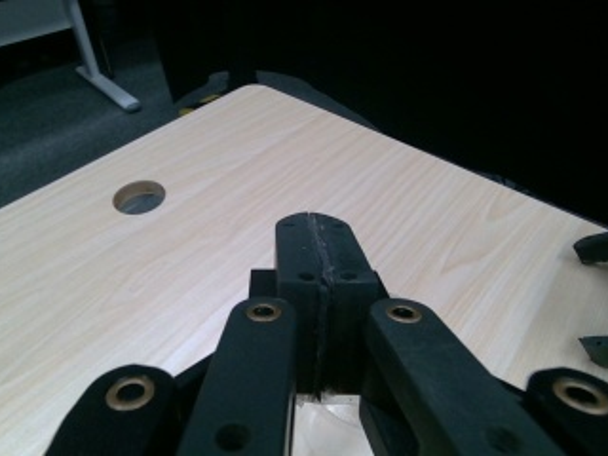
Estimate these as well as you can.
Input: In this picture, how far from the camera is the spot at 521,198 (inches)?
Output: Roughly 16.5 inches.
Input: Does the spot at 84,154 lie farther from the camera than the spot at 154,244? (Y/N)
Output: Y
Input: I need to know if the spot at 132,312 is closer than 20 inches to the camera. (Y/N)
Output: Y
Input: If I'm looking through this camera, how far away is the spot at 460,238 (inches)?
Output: Roughly 14.8 inches from the viewpoint.
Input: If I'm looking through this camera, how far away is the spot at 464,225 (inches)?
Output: Close to 15.3 inches.
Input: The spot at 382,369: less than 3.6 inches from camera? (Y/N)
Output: Y
